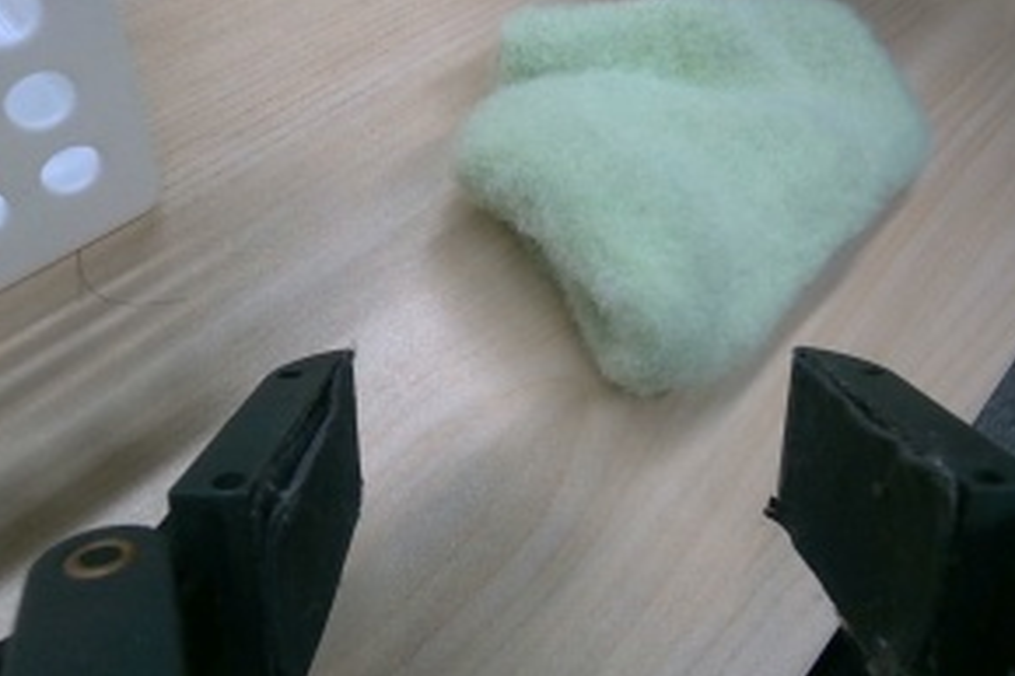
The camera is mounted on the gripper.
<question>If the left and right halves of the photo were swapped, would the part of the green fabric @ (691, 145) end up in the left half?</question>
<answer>yes</answer>
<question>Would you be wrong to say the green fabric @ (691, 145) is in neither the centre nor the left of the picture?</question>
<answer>no</answer>
